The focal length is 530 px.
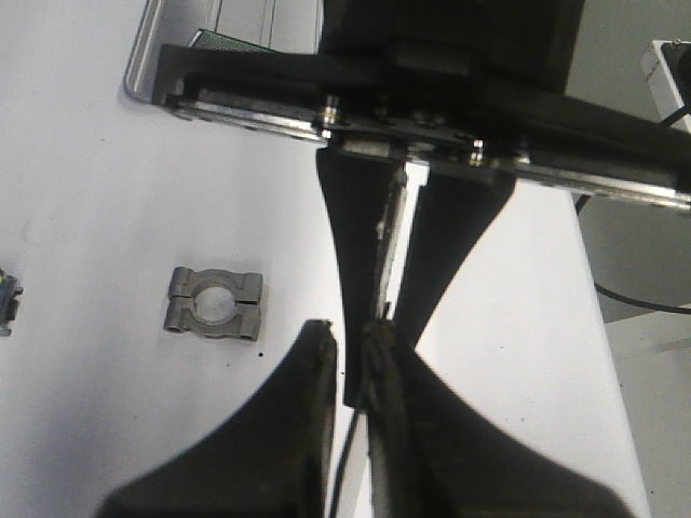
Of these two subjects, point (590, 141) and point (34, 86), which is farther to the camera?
point (34, 86)

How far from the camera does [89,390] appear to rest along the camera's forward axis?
29.1 centimetres

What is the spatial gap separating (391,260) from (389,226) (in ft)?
0.038

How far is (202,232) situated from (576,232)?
0.255 meters

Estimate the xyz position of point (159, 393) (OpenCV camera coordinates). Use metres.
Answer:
(-0.103, 0.087, 0.293)

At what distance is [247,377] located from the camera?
0.301 metres

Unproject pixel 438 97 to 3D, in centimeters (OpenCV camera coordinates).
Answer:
(2.3, -3.4, 13.0)

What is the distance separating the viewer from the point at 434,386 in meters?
0.089

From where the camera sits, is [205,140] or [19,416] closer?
[19,416]

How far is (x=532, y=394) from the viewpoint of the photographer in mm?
310

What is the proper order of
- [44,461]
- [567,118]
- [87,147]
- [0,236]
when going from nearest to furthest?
[567,118] → [44,461] → [0,236] → [87,147]

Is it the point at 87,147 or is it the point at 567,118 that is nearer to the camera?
the point at 567,118

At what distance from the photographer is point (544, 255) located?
0.358 m

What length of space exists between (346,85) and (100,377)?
23.8cm

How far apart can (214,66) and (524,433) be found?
0.258 m

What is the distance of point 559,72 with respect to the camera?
0.428 feet

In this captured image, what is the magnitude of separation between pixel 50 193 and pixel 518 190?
32.0 centimetres

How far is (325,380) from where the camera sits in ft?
0.328

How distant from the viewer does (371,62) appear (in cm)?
13.3

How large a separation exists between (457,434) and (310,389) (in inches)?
1.07

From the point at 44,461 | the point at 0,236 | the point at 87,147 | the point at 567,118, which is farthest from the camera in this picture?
the point at 87,147

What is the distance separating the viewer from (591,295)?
0.346 m

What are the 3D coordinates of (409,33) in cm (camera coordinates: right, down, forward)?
(1.4, -4.6, 12.1)
